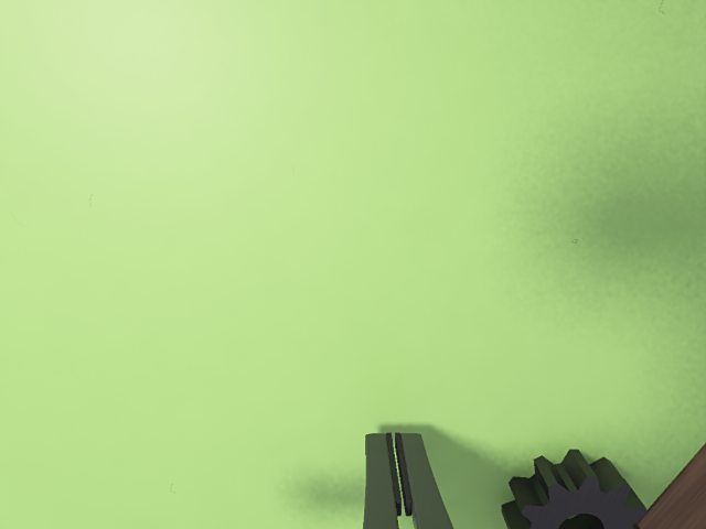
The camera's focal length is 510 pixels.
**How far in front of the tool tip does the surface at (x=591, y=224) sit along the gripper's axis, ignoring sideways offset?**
7 millimeters

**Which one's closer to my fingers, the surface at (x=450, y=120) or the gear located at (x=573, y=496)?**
the gear located at (x=573, y=496)

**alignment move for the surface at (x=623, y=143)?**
58 millimeters to the right; 83 millimeters up

